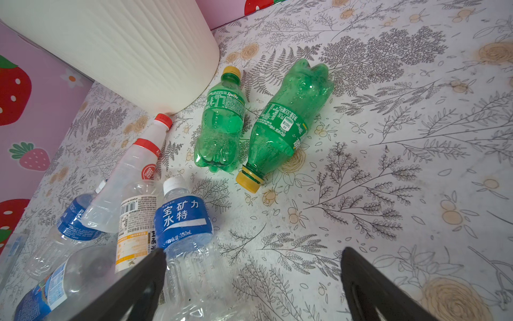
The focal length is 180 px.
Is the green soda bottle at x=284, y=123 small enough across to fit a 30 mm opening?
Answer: No.
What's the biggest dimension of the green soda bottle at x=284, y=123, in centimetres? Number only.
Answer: 15.8
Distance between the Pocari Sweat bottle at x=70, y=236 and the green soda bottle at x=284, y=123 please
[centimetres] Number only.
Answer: 37.0
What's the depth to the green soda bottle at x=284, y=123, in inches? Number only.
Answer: 7.7
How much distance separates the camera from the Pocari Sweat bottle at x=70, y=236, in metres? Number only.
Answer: 0.286
